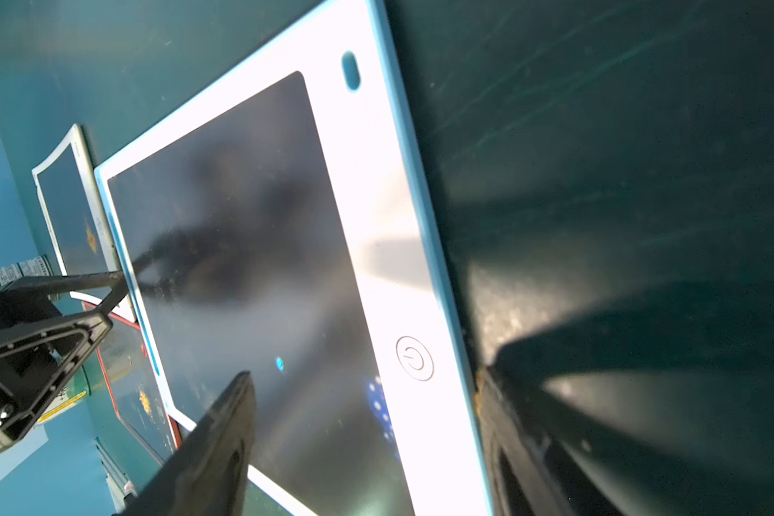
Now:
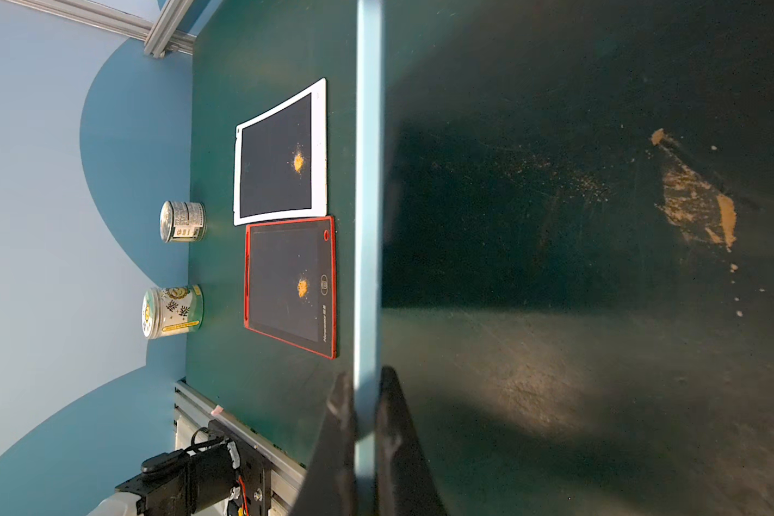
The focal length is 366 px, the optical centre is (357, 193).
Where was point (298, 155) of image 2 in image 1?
[86, 227]
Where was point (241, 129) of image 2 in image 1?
[36, 174]
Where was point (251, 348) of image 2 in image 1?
[127, 442]
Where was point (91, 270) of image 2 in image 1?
out of view
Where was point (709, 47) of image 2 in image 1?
[566, 199]
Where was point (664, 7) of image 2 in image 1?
[466, 76]
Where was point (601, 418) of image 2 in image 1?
out of view
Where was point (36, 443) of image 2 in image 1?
out of view
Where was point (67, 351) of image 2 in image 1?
out of view
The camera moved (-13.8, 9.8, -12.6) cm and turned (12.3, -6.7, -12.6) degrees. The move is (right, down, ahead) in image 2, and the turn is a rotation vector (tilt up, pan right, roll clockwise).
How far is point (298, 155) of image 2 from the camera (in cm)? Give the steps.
Match in image 1: (86, 227)
Lens distortion: small
Without the rotation = (86, 227) rotated by (-12.3, 6.7, 12.6) degrees = (132, 249)
Shift in x = 132 - 298 = -166 px
Pixels from centre = 132 - 357 = -225 px
Depth = (focal length * move right - pixels from centre * move ahead) / shift = (366 * (-13.8) - (-225) * (-12.6)) / (-166) = (-5050.8 - 2835) / (-166) = -7885.8 / (-166) = 47.5 cm
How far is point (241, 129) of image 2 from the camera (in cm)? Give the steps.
Match in image 1: (36, 174)
Lens distortion: small
Without the rotation = (36, 174) rotated by (-12.3, 6.7, 12.6) degrees = (109, 192)
Shift in x = 109 - 241 = -132 px
Pixels from centre = 109 - 357 = -248 px
Depth = (focal length * move right - pixels from centre * move ahead) / shift = (366 * (-13.8) - (-248) * (-12.6)) / (-132) = (-5050.8 - 3124.8) / (-132) = -8175.6 / (-132) = 61.9 cm
